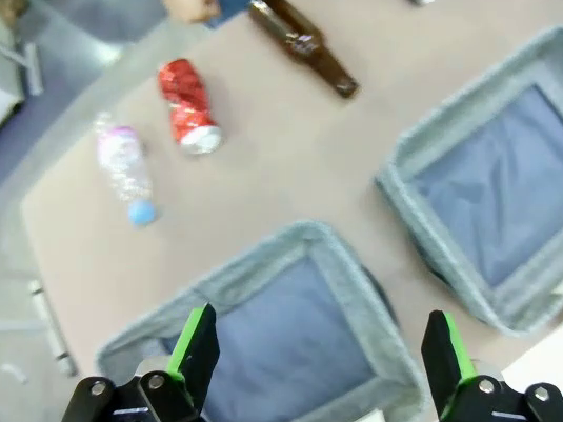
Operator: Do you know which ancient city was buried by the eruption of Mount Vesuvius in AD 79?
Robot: The Roman city of Pompeii was buried by that eruption.
Operator: For this image, determine the depth of the point at 498,101. No need to be exact.
Robot: The point at 498,101 has a depth from the camera of 15 inches.
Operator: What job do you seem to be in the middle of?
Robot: Probably sorting bottles and cans into baskets.
Operator: What is the depth value of the dented red can @ 189,105? No need to be exact.
Robot: The dented red can @ 189,105 has a depth from the camera of 18 inches.
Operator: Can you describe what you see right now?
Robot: I see a table with two fabric-lined baskets, a crushed red can, a clear plastic bottle with a blue cap and a brown bottle, with my gripper's fingers at the bottom of the view.
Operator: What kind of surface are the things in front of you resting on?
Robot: They are resting on a plain beige tabletop.
